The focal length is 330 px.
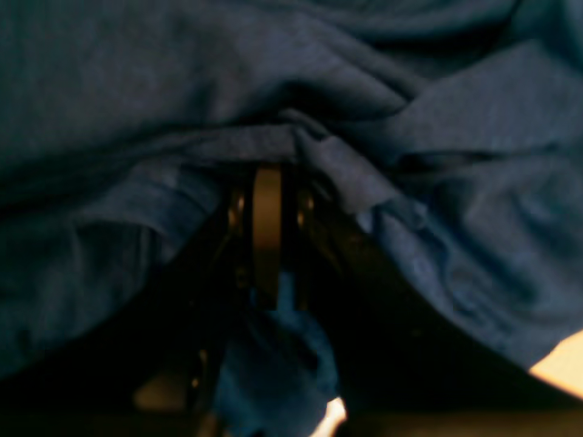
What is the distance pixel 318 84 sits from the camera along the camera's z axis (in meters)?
0.097

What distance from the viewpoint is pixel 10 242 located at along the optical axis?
4.03 inches

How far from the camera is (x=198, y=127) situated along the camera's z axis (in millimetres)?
100

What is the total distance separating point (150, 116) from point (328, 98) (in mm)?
53

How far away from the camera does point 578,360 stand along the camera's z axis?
127mm

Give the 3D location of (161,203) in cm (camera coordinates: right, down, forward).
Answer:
(-3.9, -0.5, 9.7)

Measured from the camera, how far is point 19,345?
0.340 ft

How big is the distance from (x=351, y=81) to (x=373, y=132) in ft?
0.052

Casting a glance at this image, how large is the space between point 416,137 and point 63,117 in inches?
4.08

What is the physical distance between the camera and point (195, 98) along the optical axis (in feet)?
0.318

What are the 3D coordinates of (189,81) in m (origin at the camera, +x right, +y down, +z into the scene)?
(-0.030, -0.040, 0.096)

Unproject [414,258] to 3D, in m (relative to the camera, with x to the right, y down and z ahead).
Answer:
(0.036, 0.012, 0.099)

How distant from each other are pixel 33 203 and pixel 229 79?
0.242 ft

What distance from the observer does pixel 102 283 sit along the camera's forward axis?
10.1 centimetres

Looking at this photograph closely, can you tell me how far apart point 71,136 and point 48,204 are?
0.024 m

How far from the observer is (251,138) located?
9.7 centimetres

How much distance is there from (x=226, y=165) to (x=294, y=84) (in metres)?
0.031

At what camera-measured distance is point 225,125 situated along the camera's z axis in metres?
0.099
